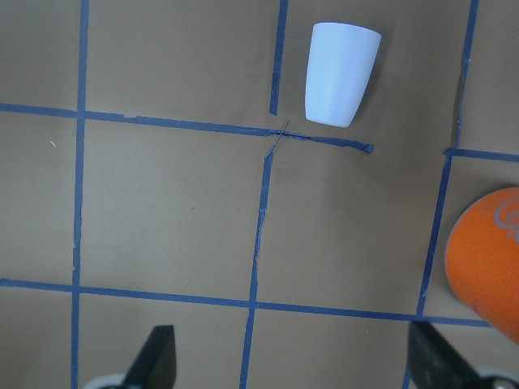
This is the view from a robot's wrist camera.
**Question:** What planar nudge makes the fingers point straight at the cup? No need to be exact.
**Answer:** Needs 7 cm right and 17 cm up to point at the cup.

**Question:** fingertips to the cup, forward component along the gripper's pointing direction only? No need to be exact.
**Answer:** The cup: 27 cm.

